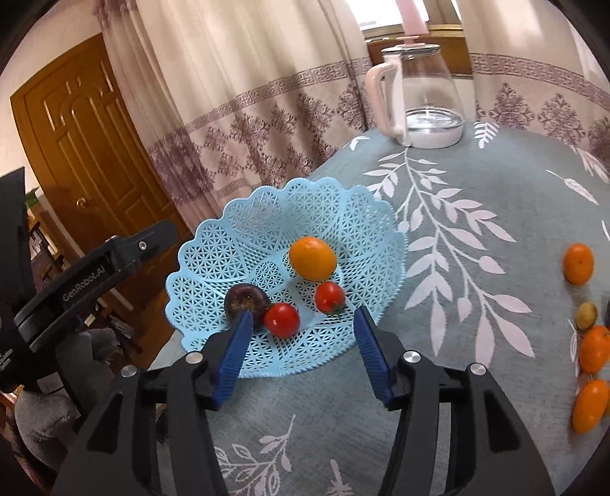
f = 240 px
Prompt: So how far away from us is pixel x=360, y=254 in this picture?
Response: About 21.9 centimeters.

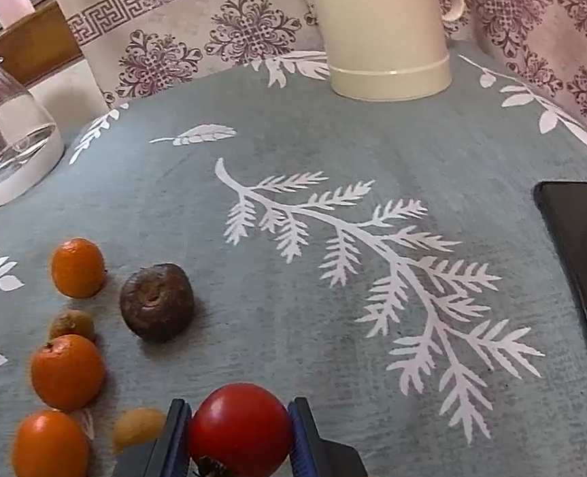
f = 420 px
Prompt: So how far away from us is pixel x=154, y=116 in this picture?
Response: About 47.7 centimeters.

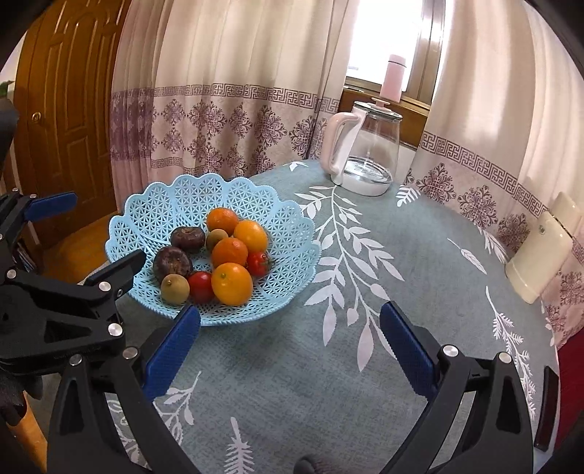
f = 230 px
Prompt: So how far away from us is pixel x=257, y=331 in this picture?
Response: About 18.9 centimeters.

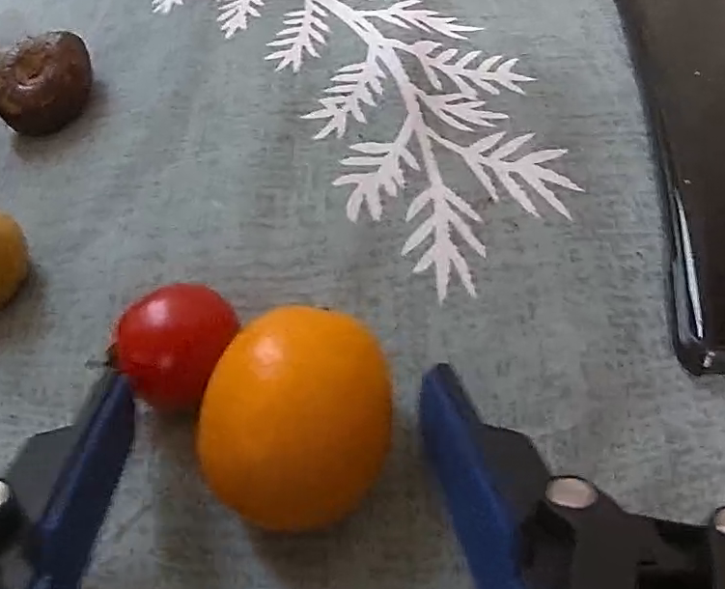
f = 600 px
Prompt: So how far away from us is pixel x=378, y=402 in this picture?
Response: About 10.7 centimeters.

